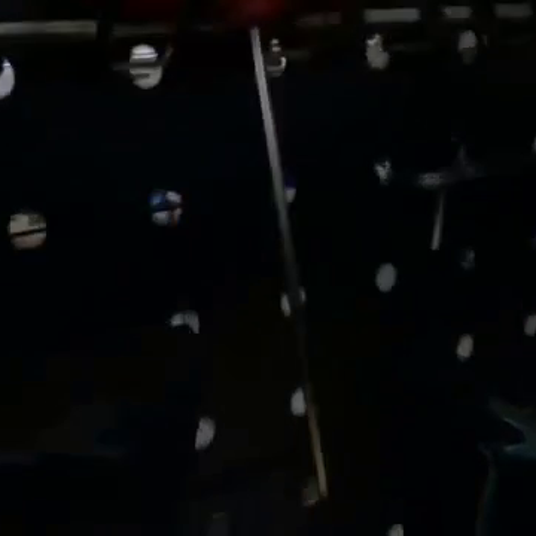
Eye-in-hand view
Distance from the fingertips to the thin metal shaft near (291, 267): 0.031 m.
